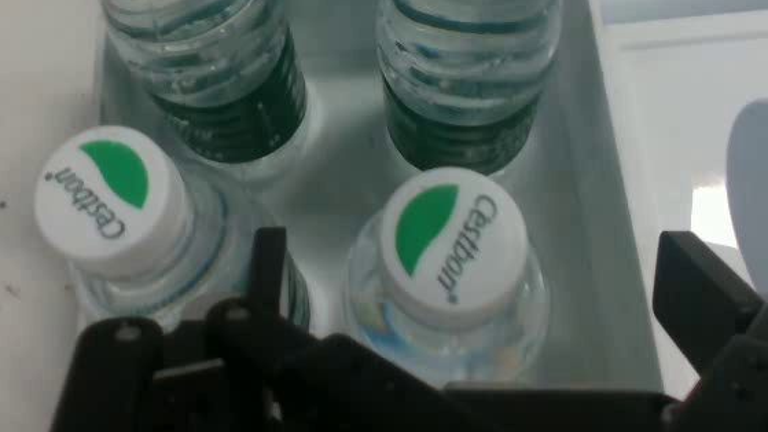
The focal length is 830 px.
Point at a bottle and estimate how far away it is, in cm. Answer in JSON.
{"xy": [470, 0], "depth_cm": 23.1}
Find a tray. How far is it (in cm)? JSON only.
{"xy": [565, 183], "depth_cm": 36.1}
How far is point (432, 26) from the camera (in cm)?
24.2
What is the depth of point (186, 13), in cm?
25.0
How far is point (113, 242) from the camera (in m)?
0.18
